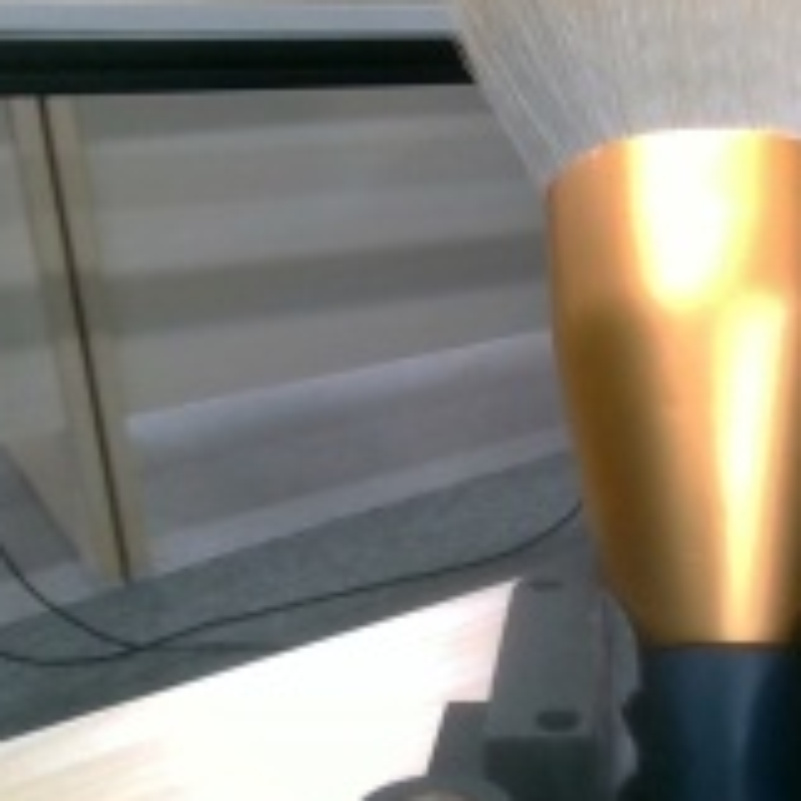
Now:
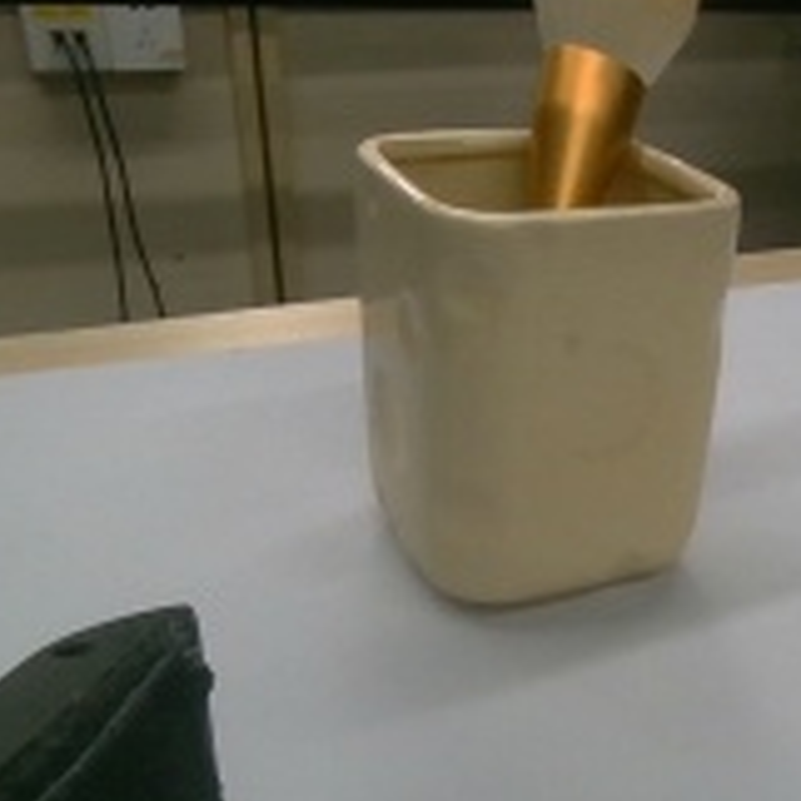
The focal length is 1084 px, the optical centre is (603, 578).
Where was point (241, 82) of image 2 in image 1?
[26, 150]
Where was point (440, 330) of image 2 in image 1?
out of view
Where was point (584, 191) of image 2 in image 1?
out of view
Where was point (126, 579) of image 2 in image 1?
out of view
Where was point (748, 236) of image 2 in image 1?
hidden
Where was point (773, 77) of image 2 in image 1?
hidden
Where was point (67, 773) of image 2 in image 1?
on the gripper
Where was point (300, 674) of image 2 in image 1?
out of view
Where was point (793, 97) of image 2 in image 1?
hidden
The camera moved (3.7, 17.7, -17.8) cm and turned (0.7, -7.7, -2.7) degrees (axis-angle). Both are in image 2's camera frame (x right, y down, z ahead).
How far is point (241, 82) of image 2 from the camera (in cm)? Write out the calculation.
In image 1: (26, 150)
Lens distortion: small
Without the rotation = (26, 150) rotated by (-0.7, 7.7, 2.7) degrees = (222, 168)
Disparity in y = 168 - 82 = 86 px
Pixels from centre = 168 - 578 = -410 px
Depth = (focal length × move down - pixels from centre × move ahead) / disparity = (1084 × 17.7 - (-410) × (-17.8)) / 86 = (19186.8 - 7298) / 86 = 11888.8 / 86 = 138.2 cm
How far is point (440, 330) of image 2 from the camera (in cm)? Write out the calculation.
In image 1: out of view, so can't triangulate
Depth ≈ 24.9 cm
